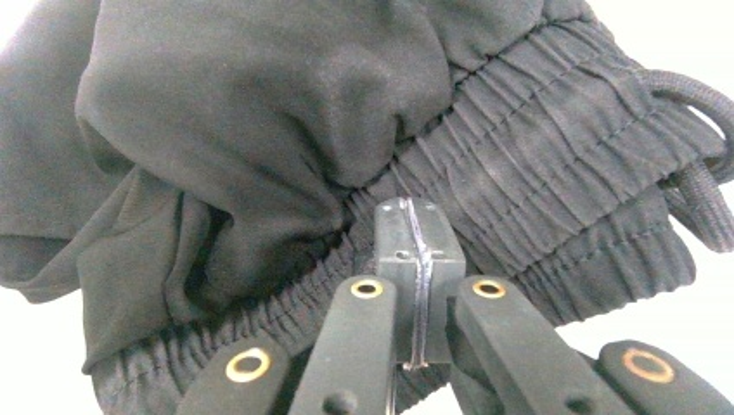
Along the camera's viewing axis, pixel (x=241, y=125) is 0.097 m out.
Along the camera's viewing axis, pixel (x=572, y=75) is 0.096 m out.
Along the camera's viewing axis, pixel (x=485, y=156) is 0.098 m out.
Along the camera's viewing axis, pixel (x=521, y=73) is 0.100 m out.
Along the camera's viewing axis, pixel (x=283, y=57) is 0.092 m out.
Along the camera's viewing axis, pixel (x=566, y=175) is 0.092 m out.
